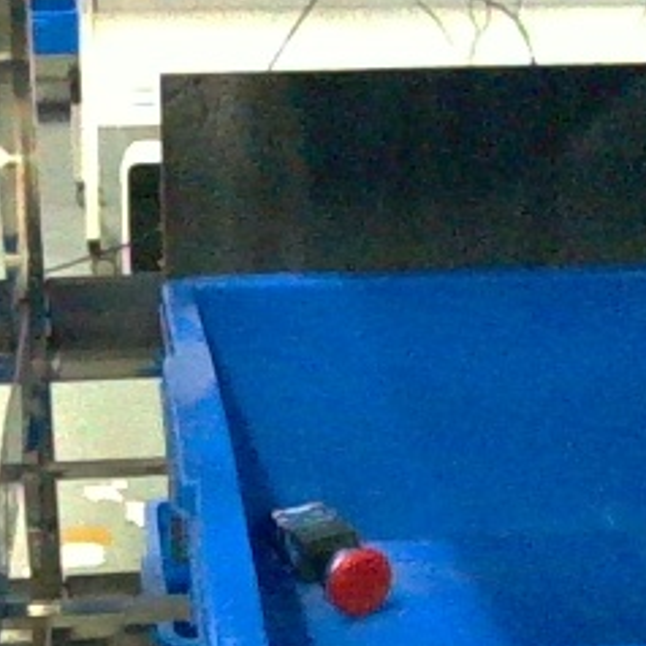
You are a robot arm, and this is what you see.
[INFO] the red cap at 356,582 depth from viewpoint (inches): 22
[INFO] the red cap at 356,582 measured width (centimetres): 4
